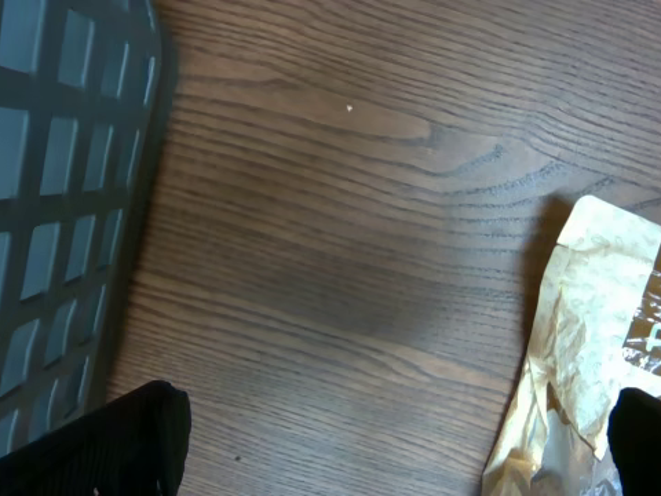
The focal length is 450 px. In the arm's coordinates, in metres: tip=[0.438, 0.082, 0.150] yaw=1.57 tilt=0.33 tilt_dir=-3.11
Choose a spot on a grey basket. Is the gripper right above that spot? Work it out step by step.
Grey basket: pixel (57, 59)
Going straight down, the gripper lands at: (394, 274)
Gap right in the image ≈ -0.101 m
Gap up in the image ≈ 0.085 m
Image right, in the arm's axes = (cos(yaw), sin(yaw)) = (cos(1.57), sin(1.57)) = (0.001, 1.000)
Image up, in the arm's axes = (-sin(yaw), cos(yaw)) = (-1.000, 0.001)
Move = gap right × image right + gap up × image up = -0.101 × (0.001, 1.000) + 0.085 × (-1.000, 0.001) = (-0.085, -0.101) m
New position = tip + move = (0.438, 0.082) + (-0.085, -0.101) = (0.353, -0.019) m
Length of the move = √((-0.085)² + (-0.101)²) = 0.132 m
Lined up (within 0.02 m)? 0.132 ≥ 0.02, so no
